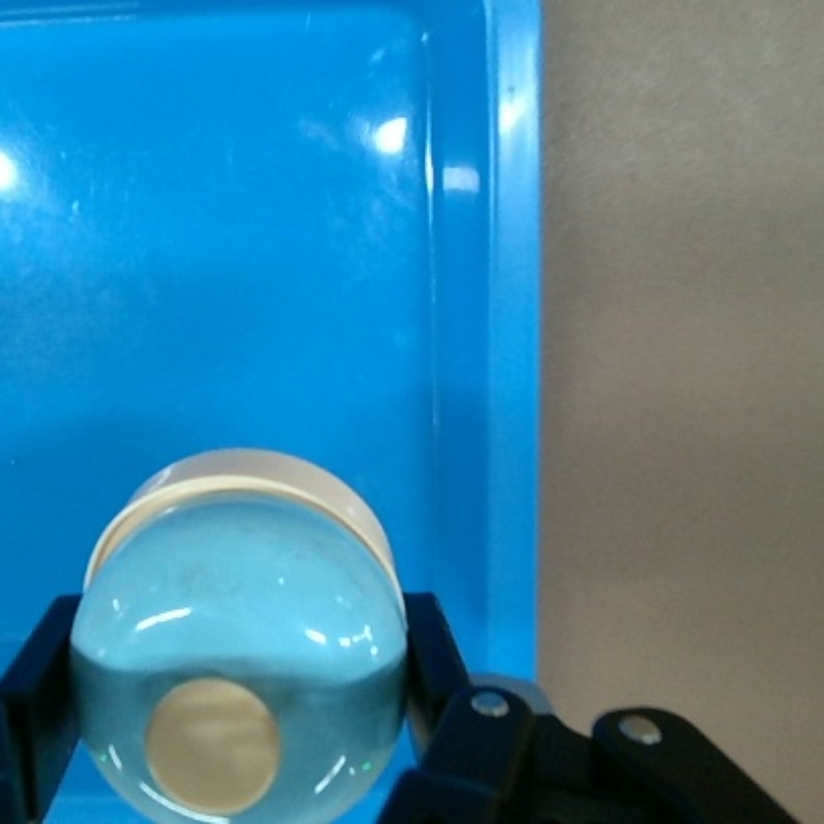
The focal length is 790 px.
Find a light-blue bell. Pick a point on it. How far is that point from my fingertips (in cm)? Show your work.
Where the fingertips would meet: at (244, 626), depth ≈ 16.4 cm
Light-blue bell: at (231, 602), depth ≈ 11.7 cm
Forward = object depth − fingertip depth = 11.7 − 16.4 = -4.7 cm
Right of the fingertips ≈ 0.1 cm
Down from the fingertips ≈ -2.1 cm
Straight-line distance = √(forward² + right² + down²) = √((-4.7)² + 0.1² + (-2.1)²) = 5.1 cm
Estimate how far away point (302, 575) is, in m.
0.121
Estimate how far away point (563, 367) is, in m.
0.239
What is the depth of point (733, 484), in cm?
24.5
